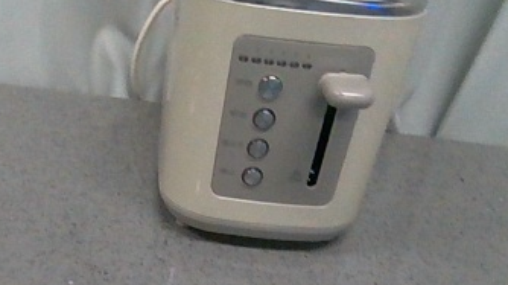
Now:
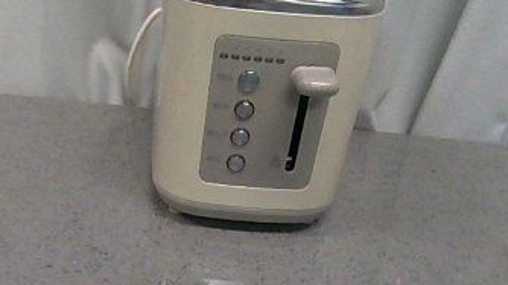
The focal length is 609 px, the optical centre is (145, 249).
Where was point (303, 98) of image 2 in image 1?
[330, 108]
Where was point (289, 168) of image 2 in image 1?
[311, 183]
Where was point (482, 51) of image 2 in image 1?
out of view
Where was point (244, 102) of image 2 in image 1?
[264, 111]
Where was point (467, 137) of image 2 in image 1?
[497, 142]
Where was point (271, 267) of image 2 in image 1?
out of view
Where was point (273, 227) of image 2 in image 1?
[289, 244]
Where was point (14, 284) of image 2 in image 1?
out of view
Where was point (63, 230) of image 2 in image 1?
[59, 244]
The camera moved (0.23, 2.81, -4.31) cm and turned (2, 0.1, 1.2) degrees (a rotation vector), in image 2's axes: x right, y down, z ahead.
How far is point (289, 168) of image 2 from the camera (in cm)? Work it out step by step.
Match in image 1: (311, 183)
Lens distortion: small
With the camera's turn undone = (311, 183) rotated by (-2, -0.1, -1.2) degrees = (308, 201)
Disparity in y = 201 - 168 = 33 px
Pixels from centre = 201 - 249 = -48 px
Depth = (focal length · move down - pixels from centre · move ahead) / disparity = (609 · 2.81 - (-48) · (-4.31)) / 33 = (1711.29 - 206.88) / 33 = 1504.41 / 33 = 45.6 cm
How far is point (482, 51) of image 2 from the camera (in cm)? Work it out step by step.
Match in image 1: out of view, so can't triangulate
Depth ≈ 62.3 cm
